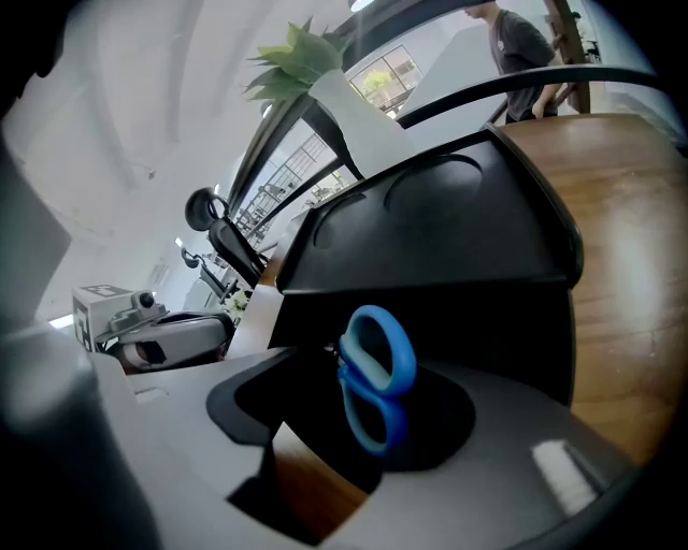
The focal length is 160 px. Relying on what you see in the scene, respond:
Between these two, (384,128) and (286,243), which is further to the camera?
(286,243)

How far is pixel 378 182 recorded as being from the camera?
0.168 meters

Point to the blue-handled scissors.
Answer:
[376,371]

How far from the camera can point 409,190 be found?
0.427ft

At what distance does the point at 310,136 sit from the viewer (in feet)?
17.735

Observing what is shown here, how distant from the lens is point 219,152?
3.607 metres

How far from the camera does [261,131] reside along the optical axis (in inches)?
14.58

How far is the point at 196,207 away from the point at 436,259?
820mm

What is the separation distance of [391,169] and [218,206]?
838 millimetres

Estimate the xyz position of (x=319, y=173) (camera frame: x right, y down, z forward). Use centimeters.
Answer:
(-6.3, -32.0, 49.4)

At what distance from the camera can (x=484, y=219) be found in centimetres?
7.6

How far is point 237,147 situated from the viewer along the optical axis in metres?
4.052

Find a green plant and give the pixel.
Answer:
(304, 62)

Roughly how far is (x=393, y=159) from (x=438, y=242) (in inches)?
7.69

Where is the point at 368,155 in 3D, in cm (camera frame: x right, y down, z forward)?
(4.6, -18.0, 22.4)

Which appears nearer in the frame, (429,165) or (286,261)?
(429,165)

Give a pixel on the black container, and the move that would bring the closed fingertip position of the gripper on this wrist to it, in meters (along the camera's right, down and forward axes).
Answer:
[430, 248], offset (0.065, -0.066, -0.011)

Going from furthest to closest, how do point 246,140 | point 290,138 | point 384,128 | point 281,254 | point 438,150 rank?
point 290,138, point 246,140, point 281,254, point 384,128, point 438,150

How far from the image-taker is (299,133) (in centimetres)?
512.3

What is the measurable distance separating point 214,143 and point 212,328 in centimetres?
592.2
